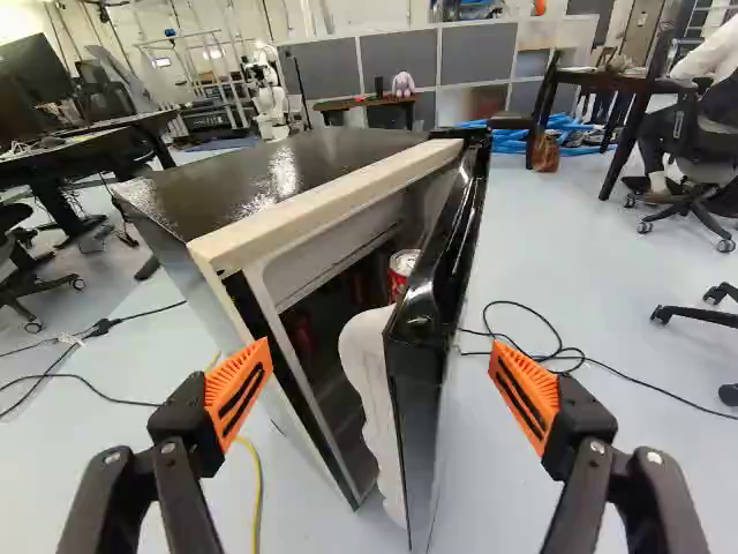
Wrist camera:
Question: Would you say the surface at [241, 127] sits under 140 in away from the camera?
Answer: No

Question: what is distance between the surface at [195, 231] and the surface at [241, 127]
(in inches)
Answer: 256.7 in

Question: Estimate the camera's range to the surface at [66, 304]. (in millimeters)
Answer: 1524 mm

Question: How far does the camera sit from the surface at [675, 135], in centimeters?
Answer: 140.0 cm

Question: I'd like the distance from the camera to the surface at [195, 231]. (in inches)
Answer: 10.1 in

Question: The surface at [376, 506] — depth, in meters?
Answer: 0.708 m

